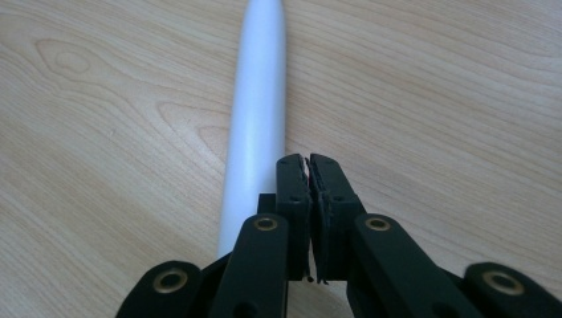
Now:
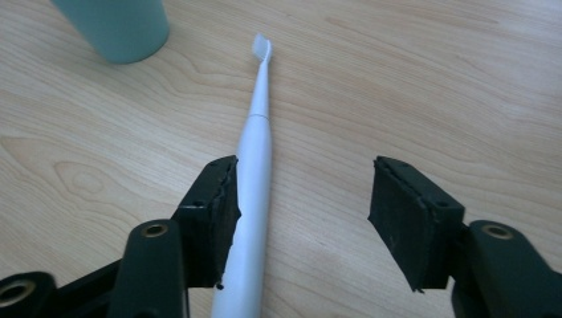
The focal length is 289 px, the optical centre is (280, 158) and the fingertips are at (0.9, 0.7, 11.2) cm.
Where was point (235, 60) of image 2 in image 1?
out of view
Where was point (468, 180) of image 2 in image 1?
[540, 77]
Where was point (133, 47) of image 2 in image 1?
out of view
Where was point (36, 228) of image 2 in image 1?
[11, 106]
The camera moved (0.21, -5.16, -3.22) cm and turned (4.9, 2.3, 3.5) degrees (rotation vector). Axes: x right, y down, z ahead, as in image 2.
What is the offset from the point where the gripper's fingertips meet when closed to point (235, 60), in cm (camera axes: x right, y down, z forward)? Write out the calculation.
In image 1: out of view, so can't triangulate
Depth: about 24.8 cm
Right of the camera = (x - centre x) * depth / focal length = (235 - 280) * 24.8 / 289 = -3.9 cm
Down from the camera = (y - centre y) * depth / focal length = (60 - 158) * 24.8 / 289 = -8.4 cm
From the fingertips = (right, down, depth) - fingertips = (-3.9, -8.4, 24.8) - (0.9, 0.7, 11.2) = (-4.8, -9.1, 13.6) cm
Between the fingers? no
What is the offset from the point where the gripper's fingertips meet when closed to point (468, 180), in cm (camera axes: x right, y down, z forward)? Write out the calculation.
In image 1: (540, 77)
Lens distortion: small
Without the rotation = (540, 77) rotated by (-4.9, -2.3, -3.5) degrees = (510, 91)
Parallax in y = 91 - 180 = -89 px
Pixels from centre = 91 - 158 = -67 px
Depth = (focal length * move down - pixels from centre * move ahead) / parallax = (289 * (-5.16) - (-67) * (-3.22)) / (-89) = (-1491.24 - 215.74) / (-89) = -1706.98 / (-89) = 19.2 cm
Right of the camera = (x - centre x) * depth / focal length = (468 - 280) * 19.2 / 289 = 12.5 cm
Down from the camera = (y - centre y) * depth / focal length = (180 - 158) * 19.2 / 289 = 1.5 cm
From the fingertips = (right, down, depth) - fingertips = (12.5, 1.5, 19.2) - (0.9, 0.7, 11.2) = (11.6, 0.8, 8.0) cm
Between the fingers? no
